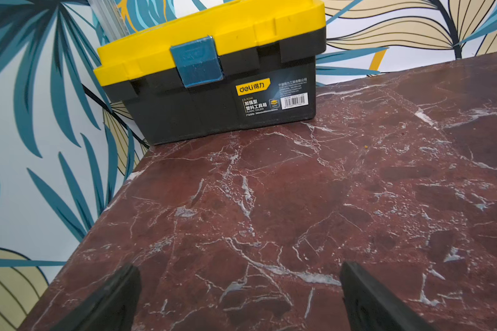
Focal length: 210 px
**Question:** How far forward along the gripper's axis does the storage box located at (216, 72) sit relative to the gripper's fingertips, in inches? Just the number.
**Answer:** 10.4

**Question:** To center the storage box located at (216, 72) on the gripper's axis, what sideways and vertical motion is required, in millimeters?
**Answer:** 35 left; 45 up

